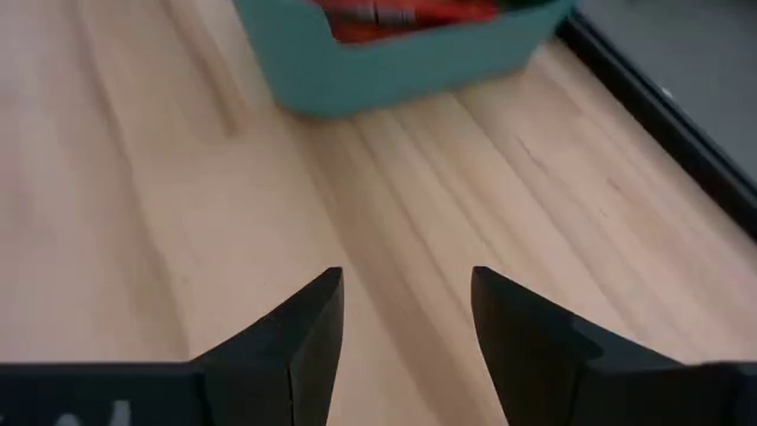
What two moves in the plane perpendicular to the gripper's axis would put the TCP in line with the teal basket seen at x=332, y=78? left by 38mm / up by 51mm
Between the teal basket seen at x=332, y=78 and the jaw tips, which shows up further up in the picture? the teal basket seen at x=332, y=78
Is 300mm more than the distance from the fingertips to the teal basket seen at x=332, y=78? yes
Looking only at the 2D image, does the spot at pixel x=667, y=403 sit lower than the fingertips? yes
